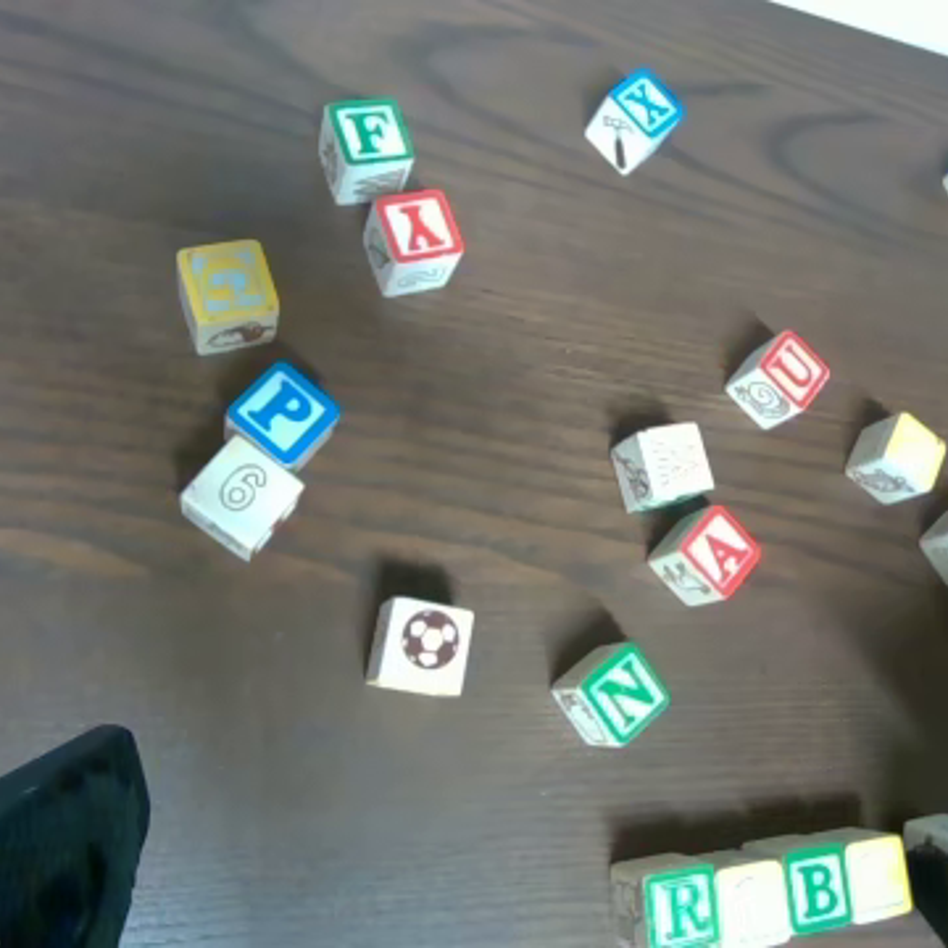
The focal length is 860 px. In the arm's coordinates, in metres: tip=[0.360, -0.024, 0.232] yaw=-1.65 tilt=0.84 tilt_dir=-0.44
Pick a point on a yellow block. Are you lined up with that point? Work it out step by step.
Yellow block: at (225, 280)
Where the gripper would land if lowered straight down: (300, 759)
Offset right in the picture ~ -0.047 m
Offset up in the picture ~ 0.166 m
Picture right, in the arm's axes = (cos(yaw), sin(yaw)) = (cos(-1.65), sin(-1.65)) = (-0.079, -0.997)
Picture up, in the arm's axes = (-sin(yaw), cos(yaw)) = (0.997, -0.079)
Move = offset right * picture right + offset up * picture up = -0.047 * (-0.079, -0.997) + 0.166 * (0.997, -0.079) = (0.169, 0.034) m
New position = tip + move = (0.360, -0.024) + (0.169, 0.034) = (0.529, 0.010) m
Length of the move = sqrt(0.169**2 + 0.034**2) = 0.172 m
Lined up (within 0.02 m)? 0.172 >= 0.02, so no
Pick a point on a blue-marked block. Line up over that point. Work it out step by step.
Blue-marked block: at (285, 412)
Where the gripper would land if lowered straight down: (300, 759)
Offset right in the picture ~ -0.020 m
Offset up in the picture ~ 0.119 m
Picture right, in the arm's axes = (cos(yaw), sin(yaw)) = (cos(-1.65), sin(-1.65)) = (-0.079, -0.997)
Picture up, in the arm's axes = (-sin(yaw), cos(yaw)) = (0.997, -0.079)
Move = offset right * picture right + offset up * picture up = -0.020 * (-0.079, -0.997) + 0.119 * (0.997, -0.079) = (0.120, 0.011) m
New position = tip + move = (0.360, -0.024) + (0.120, 0.011) = (0.480, -0.013) m
Length of the move = sqrt(0.120**2 + 0.011**2) = 0.121 m
Lined up to begin with (within 0.02 m)? 0.121 >= 0.02, so no
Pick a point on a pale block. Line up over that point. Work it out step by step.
Pale block: at (899, 451)
Where the gripper would land if lowered straight down: (300, 759)
Offset right in the picture ~ 0.259 m
Offset up in the picture ~ 0.142 m
Picture right, in the arm's axes = (cos(yaw), sin(yaw)) = (cos(-1.65), sin(-1.65)) = (-0.079, -0.997)
Picture up, in the arm's axes = (-sin(yaw), cos(yaw)) = (0.997, -0.079)
Move = offset right * picture right + offset up * picture up = 0.259 * (-0.079, -0.997) + 0.142 * (0.997, -0.079) = (0.121, -0.269) m
New position = tip + move = (0.360, -0.024) + (0.121, -0.269) = (0.481, -0.293) m
Length of the move = sqrt(0.121**2 + (-0.269)**2) = 0.295 m
Lined up to begin with (within 0.02 m)? 0.295 >= 0.02, so no
